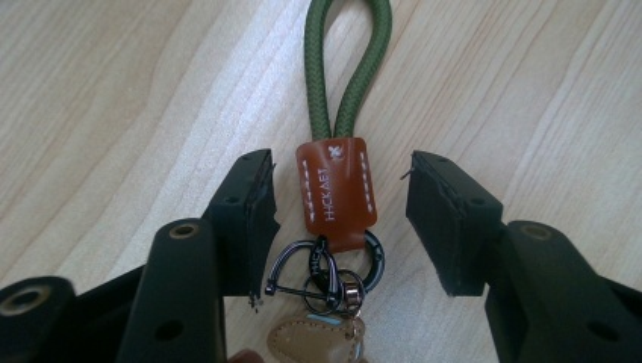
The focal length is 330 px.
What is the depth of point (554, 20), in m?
0.135
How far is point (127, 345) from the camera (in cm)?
4.7
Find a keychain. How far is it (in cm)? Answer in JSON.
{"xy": [317, 336], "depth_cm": 11.9}
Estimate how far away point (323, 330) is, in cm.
11.9
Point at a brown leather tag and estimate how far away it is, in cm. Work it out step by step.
Pixel: (338, 194)
Edge pixels: (329, 139), (346, 249)
Size in the image = √((346 − 329)² + (249 − 139)²) = 111 px
Physical size ≈ 4.0 cm
Depth = focal length × physical size ÷ size in the image = 330 × 4.0 ÷ 111 = 11.9 cm
